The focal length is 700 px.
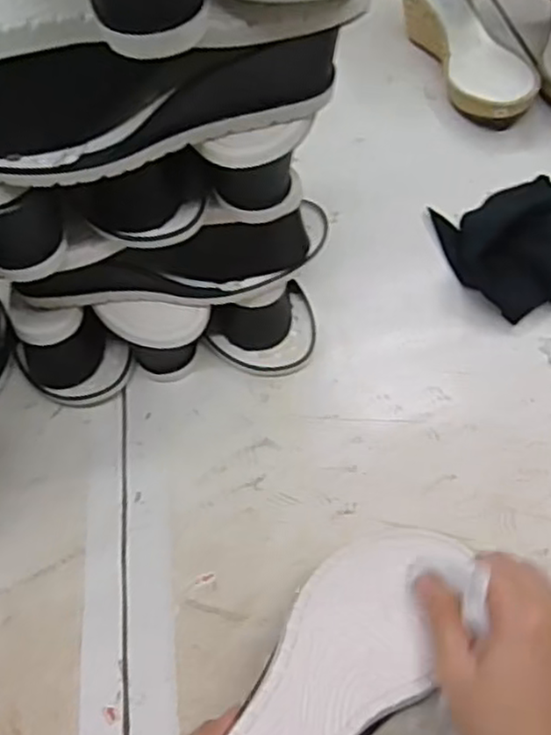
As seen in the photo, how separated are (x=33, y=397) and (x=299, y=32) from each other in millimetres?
331

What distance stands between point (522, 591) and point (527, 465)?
0.139 metres

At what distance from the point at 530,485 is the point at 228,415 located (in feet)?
0.704

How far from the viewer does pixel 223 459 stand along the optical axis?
1.604 feet

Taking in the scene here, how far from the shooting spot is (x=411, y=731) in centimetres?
37.1

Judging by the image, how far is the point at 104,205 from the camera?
0.444 meters

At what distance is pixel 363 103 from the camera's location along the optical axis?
73.1 centimetres

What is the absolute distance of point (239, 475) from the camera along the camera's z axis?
479 mm

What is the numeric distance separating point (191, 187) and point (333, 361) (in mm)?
172

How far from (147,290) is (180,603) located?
210 mm

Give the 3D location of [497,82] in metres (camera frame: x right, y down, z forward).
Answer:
(0.221, -0.282, 0.709)

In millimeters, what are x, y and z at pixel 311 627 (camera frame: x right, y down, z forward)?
(19, 137, 363)

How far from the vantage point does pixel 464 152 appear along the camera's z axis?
2.170 feet

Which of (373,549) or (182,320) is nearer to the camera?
(373,549)

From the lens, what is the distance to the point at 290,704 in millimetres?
332

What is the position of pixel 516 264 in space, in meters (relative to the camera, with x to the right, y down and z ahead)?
(0.185, -0.078, 0.539)

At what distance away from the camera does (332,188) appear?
647 millimetres

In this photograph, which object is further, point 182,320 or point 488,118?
point 488,118

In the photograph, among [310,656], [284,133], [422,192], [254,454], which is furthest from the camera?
[422,192]

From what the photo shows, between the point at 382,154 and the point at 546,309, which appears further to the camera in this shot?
the point at 382,154

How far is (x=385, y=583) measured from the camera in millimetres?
387

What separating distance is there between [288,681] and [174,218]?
0.275 metres

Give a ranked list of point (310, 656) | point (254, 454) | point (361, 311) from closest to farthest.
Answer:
point (310, 656)
point (254, 454)
point (361, 311)
